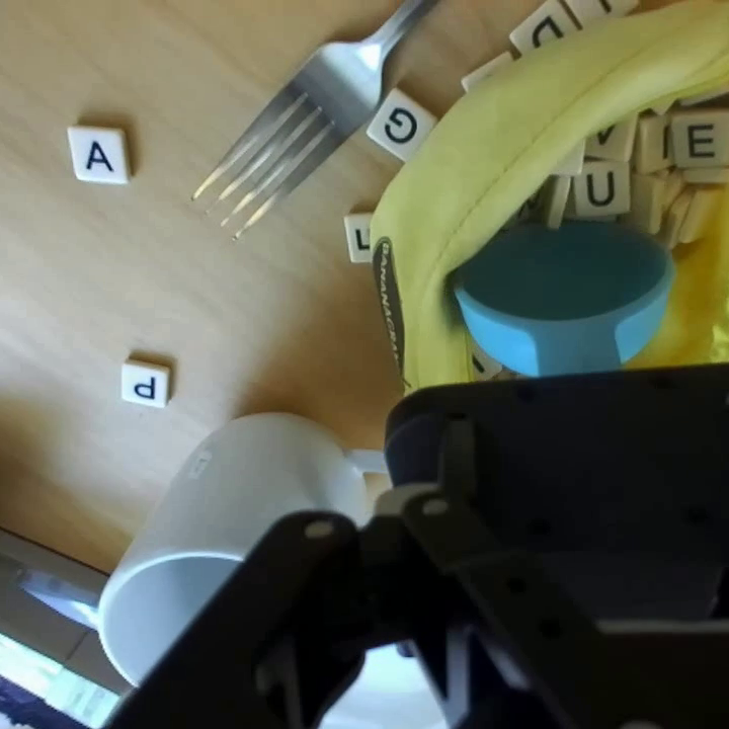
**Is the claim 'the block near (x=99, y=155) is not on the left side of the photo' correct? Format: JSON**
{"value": "no"}

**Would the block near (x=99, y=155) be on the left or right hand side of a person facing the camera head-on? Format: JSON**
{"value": "right"}

